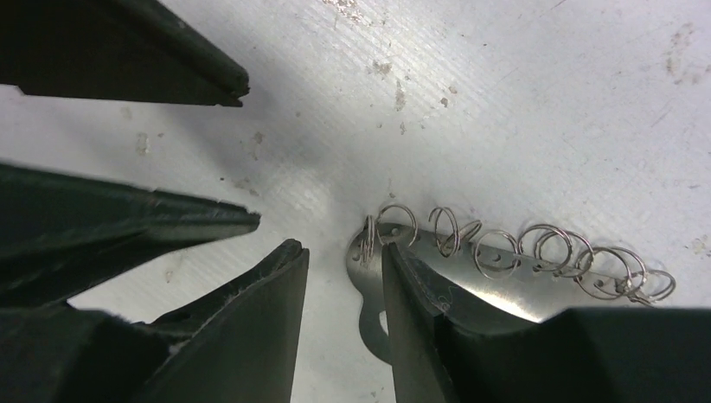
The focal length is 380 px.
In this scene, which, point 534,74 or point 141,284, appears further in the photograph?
point 141,284

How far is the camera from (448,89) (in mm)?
173

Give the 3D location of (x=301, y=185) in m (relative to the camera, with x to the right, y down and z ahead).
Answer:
(-0.027, -0.008, 0.189)

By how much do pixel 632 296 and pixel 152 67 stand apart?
228 millimetres

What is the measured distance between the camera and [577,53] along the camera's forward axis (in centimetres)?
16.5

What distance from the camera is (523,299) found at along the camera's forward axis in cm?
19.1

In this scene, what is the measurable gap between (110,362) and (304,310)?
0.569ft

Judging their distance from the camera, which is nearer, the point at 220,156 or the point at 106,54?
the point at 106,54

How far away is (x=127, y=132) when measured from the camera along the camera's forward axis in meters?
0.19

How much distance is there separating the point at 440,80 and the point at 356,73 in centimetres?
3.9

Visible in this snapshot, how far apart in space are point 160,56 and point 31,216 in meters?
0.06

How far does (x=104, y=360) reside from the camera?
0.113 feet

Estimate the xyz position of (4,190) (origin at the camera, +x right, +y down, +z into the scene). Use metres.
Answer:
(-0.058, -0.002, 0.061)

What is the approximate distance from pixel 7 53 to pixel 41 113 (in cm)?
12.2

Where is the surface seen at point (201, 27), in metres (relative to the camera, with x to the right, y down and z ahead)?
(-0.073, -0.083, 0.177)

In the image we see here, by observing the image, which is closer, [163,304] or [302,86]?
[302,86]

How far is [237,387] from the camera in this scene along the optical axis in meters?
0.07

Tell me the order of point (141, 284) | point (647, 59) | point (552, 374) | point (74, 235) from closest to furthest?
point (552, 374) → point (74, 235) → point (647, 59) → point (141, 284)

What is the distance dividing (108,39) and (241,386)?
9.3 centimetres

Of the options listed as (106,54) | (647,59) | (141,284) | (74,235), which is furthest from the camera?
(141,284)

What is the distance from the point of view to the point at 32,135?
7.71 inches

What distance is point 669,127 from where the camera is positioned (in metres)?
0.17

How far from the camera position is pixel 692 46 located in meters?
0.16
